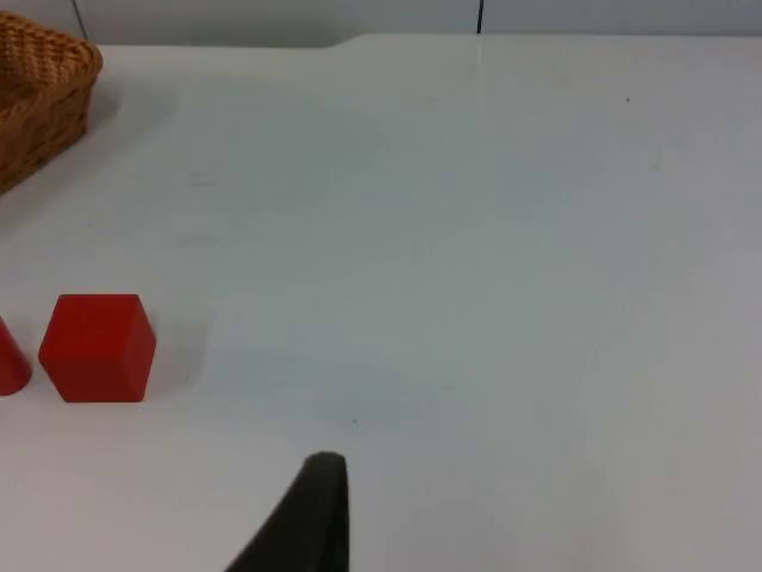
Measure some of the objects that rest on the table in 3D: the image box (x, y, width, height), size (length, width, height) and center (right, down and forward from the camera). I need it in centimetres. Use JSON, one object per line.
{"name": "red cube", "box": [39, 294, 117, 108], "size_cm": [4.9, 4.7, 5.0], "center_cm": [-16.8, 4.1, 44.4]}

